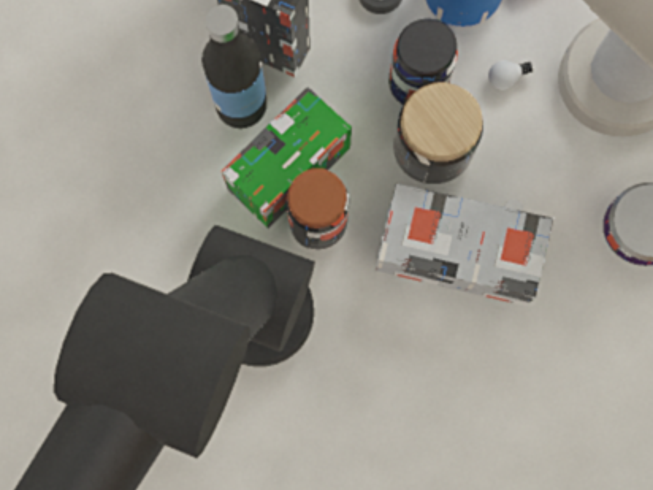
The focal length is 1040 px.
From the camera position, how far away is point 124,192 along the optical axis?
3.864 ft

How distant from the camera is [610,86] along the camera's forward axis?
1.139 meters

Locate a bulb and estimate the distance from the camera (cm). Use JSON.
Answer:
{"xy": [507, 73], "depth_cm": 117.3}

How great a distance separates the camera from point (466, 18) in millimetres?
1189

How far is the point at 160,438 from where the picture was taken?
646mm

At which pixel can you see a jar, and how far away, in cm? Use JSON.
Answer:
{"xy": [438, 133], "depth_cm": 109.1}

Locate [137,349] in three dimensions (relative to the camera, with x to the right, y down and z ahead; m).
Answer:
(-0.116, 0.064, 0.629)

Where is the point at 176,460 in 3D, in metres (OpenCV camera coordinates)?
(-0.163, 0.235, 1.114)

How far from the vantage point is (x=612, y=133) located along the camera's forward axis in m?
1.179

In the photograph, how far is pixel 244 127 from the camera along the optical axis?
1.190m

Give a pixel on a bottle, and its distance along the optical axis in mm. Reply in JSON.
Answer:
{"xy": [233, 70], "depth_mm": 1040}

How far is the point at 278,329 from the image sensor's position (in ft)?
3.093

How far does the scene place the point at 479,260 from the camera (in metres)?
1.099
